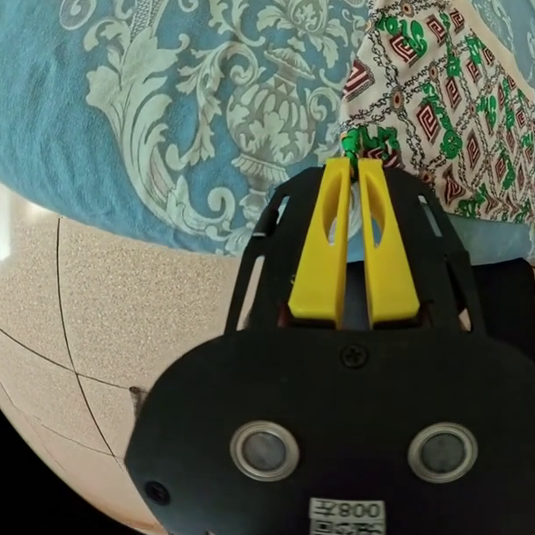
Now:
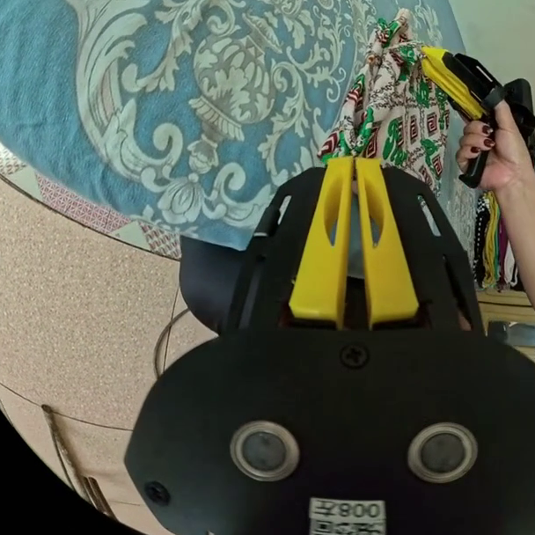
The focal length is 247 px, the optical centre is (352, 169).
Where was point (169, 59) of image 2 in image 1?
[203, 127]
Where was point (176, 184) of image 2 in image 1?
[236, 233]
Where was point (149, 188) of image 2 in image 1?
[214, 239]
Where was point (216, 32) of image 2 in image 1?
[241, 83]
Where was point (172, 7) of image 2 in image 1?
[190, 74]
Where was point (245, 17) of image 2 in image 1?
[268, 53]
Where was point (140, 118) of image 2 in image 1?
[192, 189]
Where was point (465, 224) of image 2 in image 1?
out of view
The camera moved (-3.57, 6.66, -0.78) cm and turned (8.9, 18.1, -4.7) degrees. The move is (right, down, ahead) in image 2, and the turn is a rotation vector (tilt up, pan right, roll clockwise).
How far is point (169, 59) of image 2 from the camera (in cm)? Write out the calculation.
In image 1: (203, 127)
Lens distortion: too large to triangulate
Depth by eye ≈ 15.6 cm
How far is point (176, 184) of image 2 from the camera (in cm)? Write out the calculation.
In image 1: (236, 233)
Lens distortion: too large to triangulate
Depth by eye ≈ 16.9 cm
